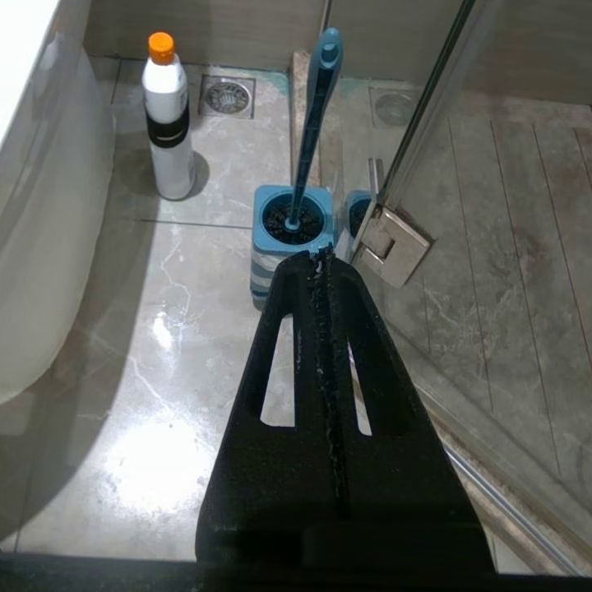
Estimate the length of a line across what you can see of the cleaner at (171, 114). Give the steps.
Physical size ≈ 5.5 cm
Opposite edges: (146, 117), (188, 113)
Size in pixels = √((188 − 146)² + (117 − 113)²) = 42 px
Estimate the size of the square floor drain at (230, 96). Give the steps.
Physical size ≈ 9.4 cm
Opposite edges: (200, 95), (253, 98)
Size in pixels = √((253 − 200)² + (98 − 95)²) = 53 px
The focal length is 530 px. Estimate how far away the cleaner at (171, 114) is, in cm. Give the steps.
Distance from the camera = focal length × physical size / size in pixels = 530 × 5.5 / 42 = 69.4 cm
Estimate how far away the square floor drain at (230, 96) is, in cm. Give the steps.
Distance from the camera = focal length × physical size / size in pixels = 530 × 9.4 / 53 = 94.0 cm
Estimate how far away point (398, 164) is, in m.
0.414
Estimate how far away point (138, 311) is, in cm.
75.8
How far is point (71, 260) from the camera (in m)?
0.698
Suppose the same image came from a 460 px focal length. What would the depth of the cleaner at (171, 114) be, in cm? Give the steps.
Distance from the camera = focal length × physical size / size in pixels = 460 × 5.5 / 42 = 60.2 cm
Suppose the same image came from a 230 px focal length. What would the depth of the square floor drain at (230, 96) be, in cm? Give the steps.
Distance from the camera = focal length × physical size / size in pixels = 230 × 9.4 / 53 = 40.8 cm
